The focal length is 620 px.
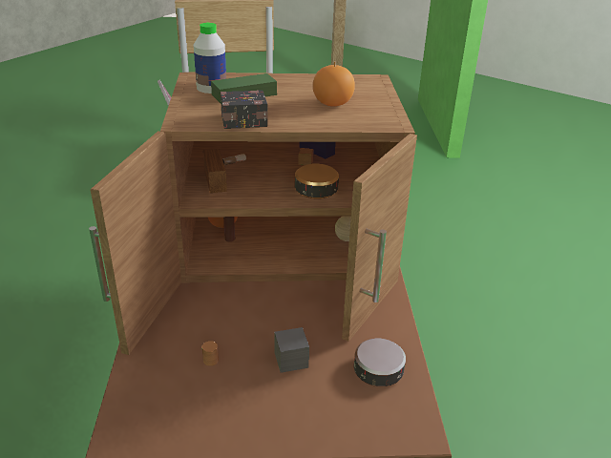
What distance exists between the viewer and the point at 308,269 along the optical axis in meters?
1.254

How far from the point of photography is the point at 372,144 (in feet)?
4.564

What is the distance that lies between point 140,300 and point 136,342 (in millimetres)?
75

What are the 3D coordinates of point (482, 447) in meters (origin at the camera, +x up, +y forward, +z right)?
(-0.640, 1.816, 0.520)

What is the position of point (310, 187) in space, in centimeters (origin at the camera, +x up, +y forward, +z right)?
(7.8, 117.0, 1.0)

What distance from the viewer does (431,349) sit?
7.048ft

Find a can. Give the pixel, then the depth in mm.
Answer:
[379, 362], 1021 mm

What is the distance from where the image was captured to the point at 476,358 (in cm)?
211.8

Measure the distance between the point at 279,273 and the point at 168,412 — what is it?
1.212 ft

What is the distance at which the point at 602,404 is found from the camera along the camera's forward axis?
6.426ft

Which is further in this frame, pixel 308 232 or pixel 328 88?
pixel 308 232

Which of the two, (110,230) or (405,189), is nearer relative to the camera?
(110,230)

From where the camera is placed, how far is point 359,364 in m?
1.020

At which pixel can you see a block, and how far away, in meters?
(244, 85), 1.173 meters

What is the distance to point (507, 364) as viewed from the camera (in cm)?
209.8

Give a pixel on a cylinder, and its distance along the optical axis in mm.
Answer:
(210, 353), 1039 mm

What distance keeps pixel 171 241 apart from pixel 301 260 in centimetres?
27.0

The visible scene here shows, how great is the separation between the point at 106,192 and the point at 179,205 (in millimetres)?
250

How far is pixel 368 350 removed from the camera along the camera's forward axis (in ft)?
3.421

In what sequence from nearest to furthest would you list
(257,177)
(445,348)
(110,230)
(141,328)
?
(110,230) < (141,328) < (257,177) < (445,348)
